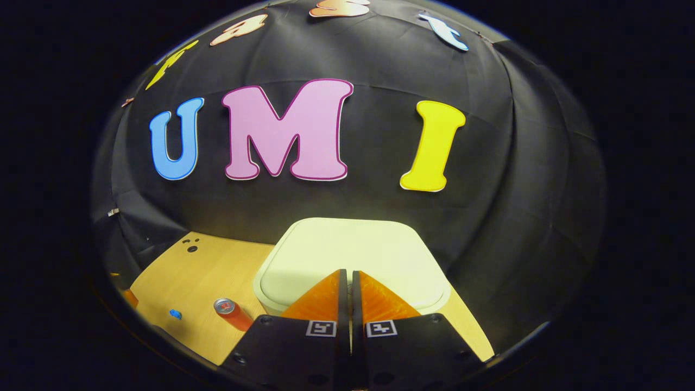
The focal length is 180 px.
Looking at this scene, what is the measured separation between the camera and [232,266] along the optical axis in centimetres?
46.4

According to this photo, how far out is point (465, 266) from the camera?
60.9cm

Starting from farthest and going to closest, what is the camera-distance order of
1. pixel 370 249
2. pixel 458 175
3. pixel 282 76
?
pixel 458 175 → pixel 282 76 → pixel 370 249

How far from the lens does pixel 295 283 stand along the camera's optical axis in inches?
5.72

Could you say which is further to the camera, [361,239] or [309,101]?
[309,101]

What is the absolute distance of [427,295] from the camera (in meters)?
0.13

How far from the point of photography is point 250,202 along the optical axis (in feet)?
1.56

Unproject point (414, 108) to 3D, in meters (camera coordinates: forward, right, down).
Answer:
(0.371, 0.172, -0.272)

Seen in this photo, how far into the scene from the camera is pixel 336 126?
1.274ft

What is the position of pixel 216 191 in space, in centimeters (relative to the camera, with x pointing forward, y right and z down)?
(44.4, -42.0, -3.3)

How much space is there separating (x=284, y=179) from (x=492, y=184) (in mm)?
712

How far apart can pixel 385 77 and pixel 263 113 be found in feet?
1.06

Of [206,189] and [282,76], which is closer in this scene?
[282,76]

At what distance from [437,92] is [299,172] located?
18.19 inches

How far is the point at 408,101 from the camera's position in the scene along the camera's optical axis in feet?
1.19

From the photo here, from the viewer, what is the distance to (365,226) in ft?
0.92

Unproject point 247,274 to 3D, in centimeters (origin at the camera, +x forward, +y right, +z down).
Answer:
(44.5, -32.1, 26.8)

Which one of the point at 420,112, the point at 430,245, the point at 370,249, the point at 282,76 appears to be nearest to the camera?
the point at 370,249

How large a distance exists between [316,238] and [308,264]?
6.1 cm

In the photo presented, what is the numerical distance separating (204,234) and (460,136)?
110.6 centimetres

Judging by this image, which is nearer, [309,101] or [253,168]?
[309,101]

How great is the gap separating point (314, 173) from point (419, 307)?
40.5 centimetres

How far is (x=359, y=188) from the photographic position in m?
0.48
